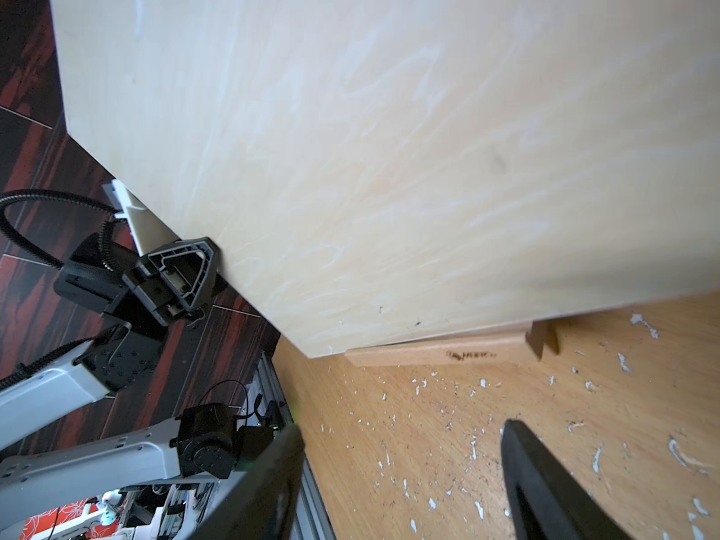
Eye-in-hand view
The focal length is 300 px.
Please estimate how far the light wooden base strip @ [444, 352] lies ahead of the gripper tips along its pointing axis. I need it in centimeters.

That'd be 10.9 cm.

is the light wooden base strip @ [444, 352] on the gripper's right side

Yes

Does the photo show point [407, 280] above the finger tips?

Yes.

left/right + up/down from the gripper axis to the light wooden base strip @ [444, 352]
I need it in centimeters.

It's 3.2 cm right and 6.0 cm down.

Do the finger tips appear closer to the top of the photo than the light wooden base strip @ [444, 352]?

No.

